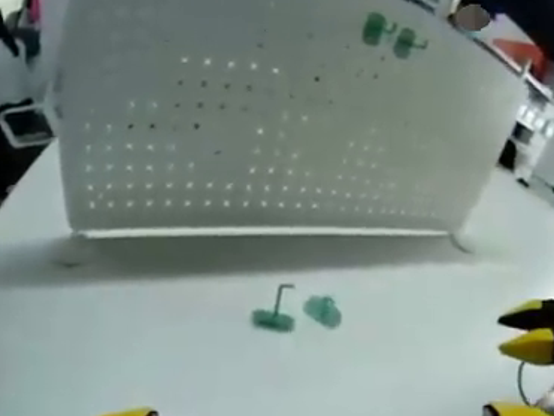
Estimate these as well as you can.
Is point (460, 91) nearer than 30 centimetres to the camera or not? Write 1 for yes and 0 for no.
0
Could you tell me how far apart point (308, 410) and point (460, 91) really are?
48.7 centimetres
Which has the larger distance to the camera, point (308, 410) or point (306, 3)?
point (306, 3)
Point (141, 185) — depth?
37.0 centimetres
Give me the range from the camera to point (285, 134).
39.2 centimetres
